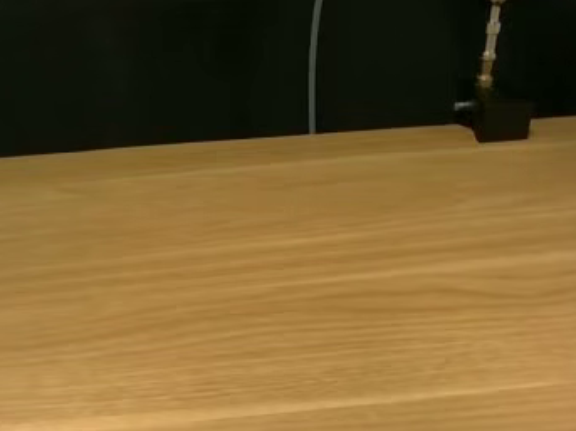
What distance is the spot at (398,41) from the camera at? A rough figure will do.
=> about 69 centimetres
How far from the camera would you say the spot at (288,183) is? A rough figure will do.
=> about 53 centimetres
What distance is there between the spot at (288,183) and the spot at (214,121)? A rough figure will do.
=> about 20 centimetres
how far apart the spot at (430,426) and the spot at (555,356)
A rough figure will do.
=> about 9 centimetres
How much is the distance from the spot at (398,41) to the spot at (474,148)? A rough figure will do.
=> about 17 centimetres
Give the depth of the spot at (202,334) relative to the camera. A rough figure will do.
=> about 36 centimetres
